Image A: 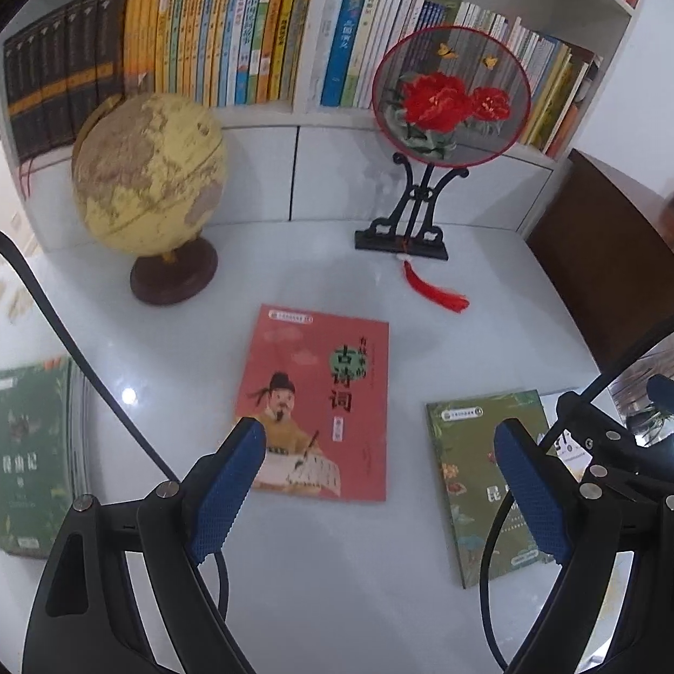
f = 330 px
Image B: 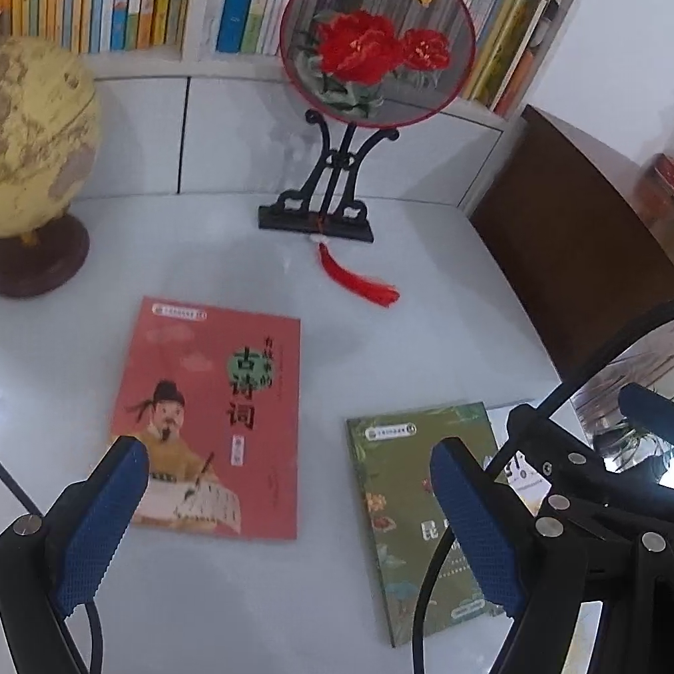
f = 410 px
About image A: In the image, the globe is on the left.
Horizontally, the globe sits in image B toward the left.
